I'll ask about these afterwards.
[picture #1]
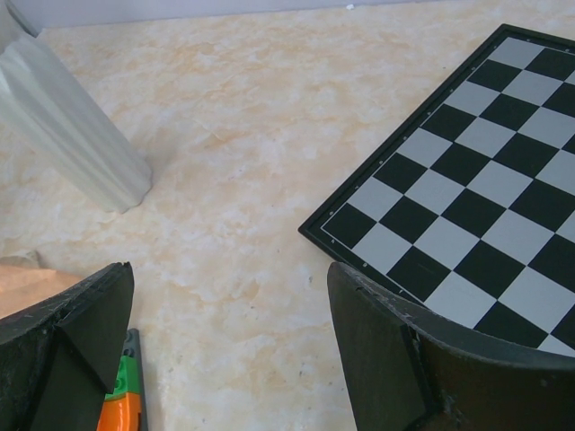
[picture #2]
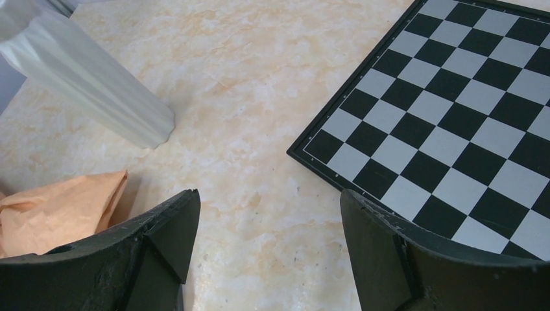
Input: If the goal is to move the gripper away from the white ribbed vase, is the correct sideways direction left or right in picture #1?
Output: right
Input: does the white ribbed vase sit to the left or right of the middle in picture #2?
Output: left
